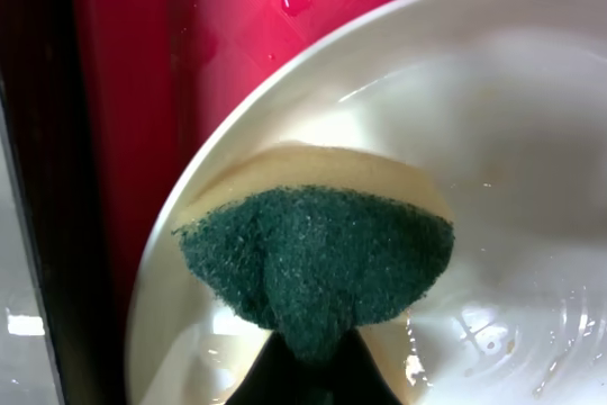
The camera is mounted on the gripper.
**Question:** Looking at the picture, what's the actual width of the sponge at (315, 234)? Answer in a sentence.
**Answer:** My estimate is 4.9cm.

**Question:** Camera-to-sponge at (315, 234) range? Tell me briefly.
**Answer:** Close to 7.2cm.

